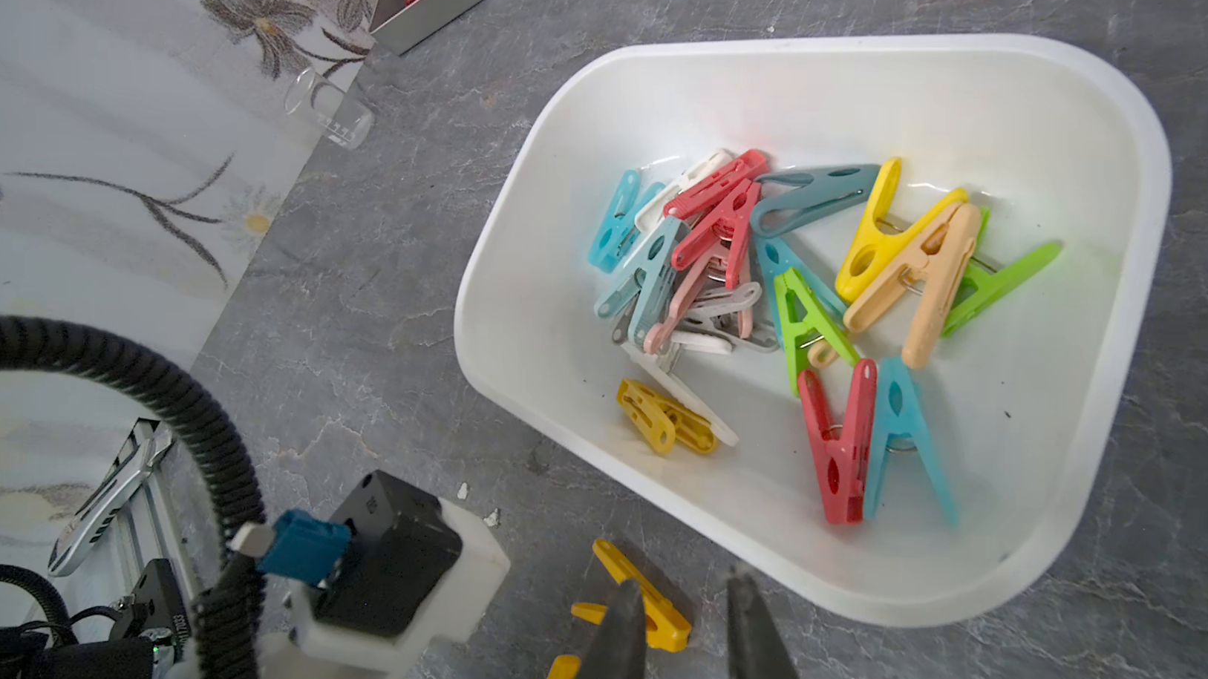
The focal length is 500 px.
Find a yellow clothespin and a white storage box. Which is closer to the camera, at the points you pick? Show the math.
Yellow clothespin: pixel (667, 424), depth ≈ 21.1 cm
White storage box: pixel (1008, 118), depth ≈ 16.5 cm
Compare the depths: 16.5 < 21.1
Closer: white storage box
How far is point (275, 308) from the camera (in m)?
0.495
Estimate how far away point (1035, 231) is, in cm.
18.7
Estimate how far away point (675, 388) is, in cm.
23.1
